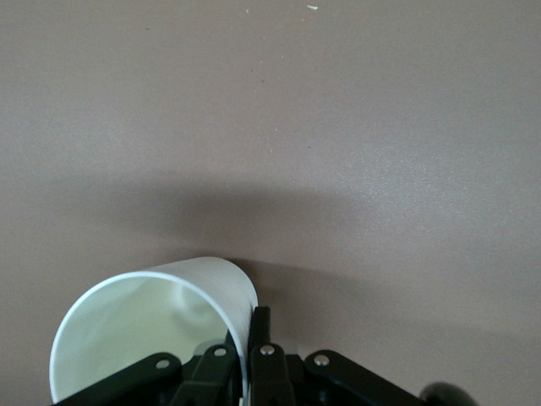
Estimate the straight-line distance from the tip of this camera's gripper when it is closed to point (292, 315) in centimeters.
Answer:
4.1

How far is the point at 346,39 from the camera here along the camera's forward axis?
19.0cm

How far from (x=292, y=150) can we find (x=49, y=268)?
0.18m

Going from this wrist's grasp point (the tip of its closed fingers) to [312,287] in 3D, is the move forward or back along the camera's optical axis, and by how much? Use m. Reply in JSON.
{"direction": "forward", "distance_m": 0.031}

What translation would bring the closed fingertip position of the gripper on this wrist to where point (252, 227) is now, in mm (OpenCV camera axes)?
(-2, -45, 35)

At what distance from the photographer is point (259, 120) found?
0.647ft

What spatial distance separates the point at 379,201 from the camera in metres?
0.19

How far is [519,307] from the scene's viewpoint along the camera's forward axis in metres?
0.18

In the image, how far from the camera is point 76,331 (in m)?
0.14

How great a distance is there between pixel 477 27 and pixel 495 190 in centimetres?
9.2

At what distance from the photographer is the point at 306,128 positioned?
0.636 ft

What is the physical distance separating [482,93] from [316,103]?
9.2 centimetres

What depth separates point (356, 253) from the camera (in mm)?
191

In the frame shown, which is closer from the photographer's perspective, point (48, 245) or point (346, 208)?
point (346, 208)

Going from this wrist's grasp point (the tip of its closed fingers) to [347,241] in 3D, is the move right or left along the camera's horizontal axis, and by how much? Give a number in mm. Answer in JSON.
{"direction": "right", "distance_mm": 54}

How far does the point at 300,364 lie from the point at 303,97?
14.4 centimetres

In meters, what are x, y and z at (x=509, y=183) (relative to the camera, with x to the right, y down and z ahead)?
(0.132, -0.011, 0.181)

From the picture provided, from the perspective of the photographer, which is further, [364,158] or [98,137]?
[98,137]

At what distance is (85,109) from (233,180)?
0.11m

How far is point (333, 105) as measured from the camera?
192 mm

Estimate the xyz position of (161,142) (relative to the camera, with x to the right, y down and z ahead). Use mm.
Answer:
(-70, -39, 205)

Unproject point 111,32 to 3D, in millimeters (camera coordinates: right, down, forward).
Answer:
(-104, -110, 208)

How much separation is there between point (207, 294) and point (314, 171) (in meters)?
0.10

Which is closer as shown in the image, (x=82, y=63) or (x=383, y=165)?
(x=383, y=165)

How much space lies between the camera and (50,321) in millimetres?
216
